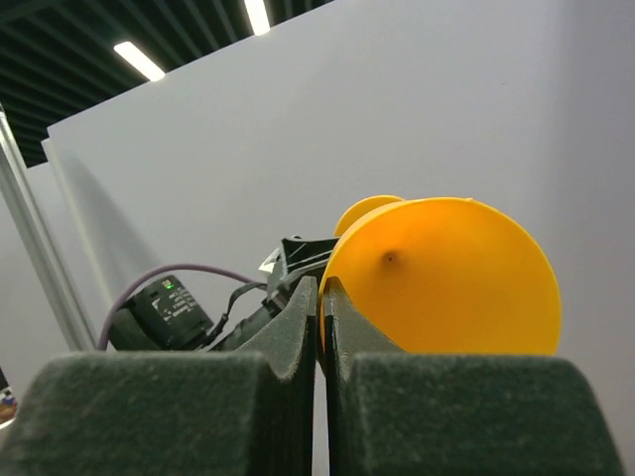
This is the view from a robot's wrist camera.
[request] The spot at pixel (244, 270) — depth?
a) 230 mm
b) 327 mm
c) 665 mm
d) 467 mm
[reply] c)
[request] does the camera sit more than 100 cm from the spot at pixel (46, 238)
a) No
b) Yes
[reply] a)
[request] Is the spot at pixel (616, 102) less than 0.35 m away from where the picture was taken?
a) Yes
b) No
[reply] b)
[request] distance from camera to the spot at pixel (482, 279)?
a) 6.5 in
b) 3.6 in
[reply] a)
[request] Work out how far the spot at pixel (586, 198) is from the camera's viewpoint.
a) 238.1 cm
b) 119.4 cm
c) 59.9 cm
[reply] c)
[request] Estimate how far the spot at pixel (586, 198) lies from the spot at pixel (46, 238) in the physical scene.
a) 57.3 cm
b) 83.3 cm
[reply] b)
